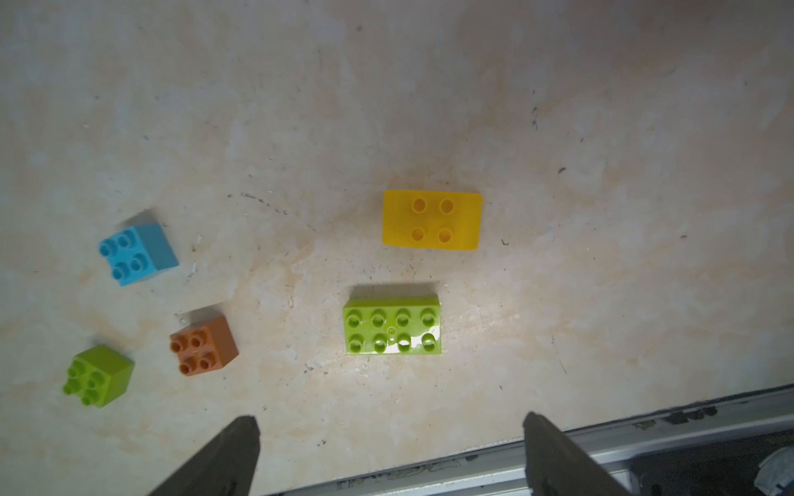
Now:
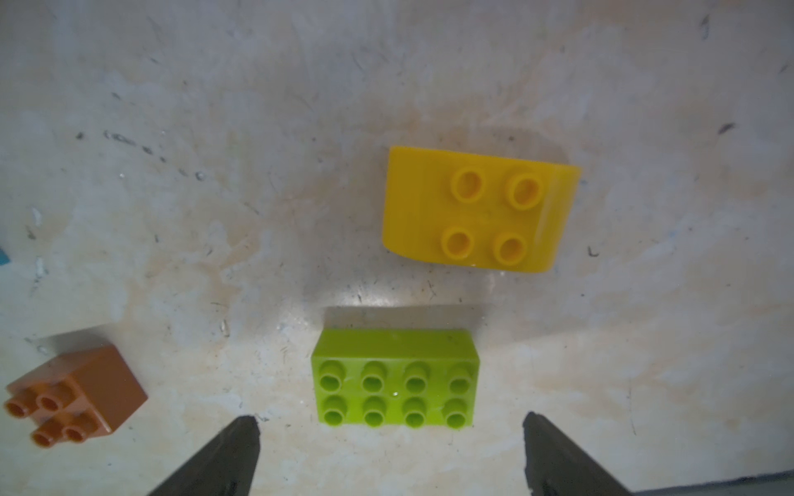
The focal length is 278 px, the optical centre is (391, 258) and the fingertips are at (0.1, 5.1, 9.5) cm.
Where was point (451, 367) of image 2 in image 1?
[422, 310]
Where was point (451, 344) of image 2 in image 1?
[425, 301]
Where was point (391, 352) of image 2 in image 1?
[388, 304]
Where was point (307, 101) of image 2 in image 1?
[342, 172]
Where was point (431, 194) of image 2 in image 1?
[402, 211]
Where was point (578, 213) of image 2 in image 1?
[490, 220]
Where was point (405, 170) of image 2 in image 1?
[389, 200]
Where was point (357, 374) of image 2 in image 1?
[368, 318]
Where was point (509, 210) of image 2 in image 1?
[441, 215]
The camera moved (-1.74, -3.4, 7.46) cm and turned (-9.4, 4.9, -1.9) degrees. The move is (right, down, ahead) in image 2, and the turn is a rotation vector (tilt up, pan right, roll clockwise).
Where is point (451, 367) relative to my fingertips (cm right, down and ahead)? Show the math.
In image 1: (422, 310)
Lens distortion: small
Without the rotation = (422, 310) rotated by (9.4, -4.9, 1.9) degrees = (397, 264)
Shift in y = 264 − 367 = -103 px
Pixels from centre = 264 − 258 = 6 px
Depth = (focal length × move down − pixels from centre × move ahead) / shift = (278 × (-3.4) − 6 × 7.46) / (-103) = (-945.2 − 44.76) / (-103) = -989.96 / (-103) = 9.6 cm
Right of the camera ≈ 2.1 cm
Down from the camera ≈ 3.5 cm
From the fingertips = (right, down, depth) − fingertips = (2.1, 3.5, 9.6) − (0.1, 5.1, 9.5) = (2.0, -1.6, 0.1) cm
Would closing now pinch that exact spot? maybe
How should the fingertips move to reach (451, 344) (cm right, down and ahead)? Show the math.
In image 1: (425, 301)
Lens distortion: small
Without the rotation = (425, 301) rotated by (9.4, -4.9, 1.9) degrees = (400, 256)
Shift in y = 256 − 344 = -88 px
Pixels from centre = 256 − 258 = -2 px
Depth = (focal length × move down − pixels from centre × move ahead) / shift = (278 × (-3.4) − (-2) × 7.46) / (-88) = (-945.2 − (-14.92)) / (-88) = -930.28 / (-88) = 10.6 cm
Right of the camera ≈ 2.3 cm
Down from the camera ≈ 3.0 cm
From the fingertips = (right, down, depth) − fingertips = (2.3, 3.0, 10.6) − (0.1, 5.1, 9.5) = (2.2, -2.1, 1.1) cm
Would closing now pinch that exact spot? no
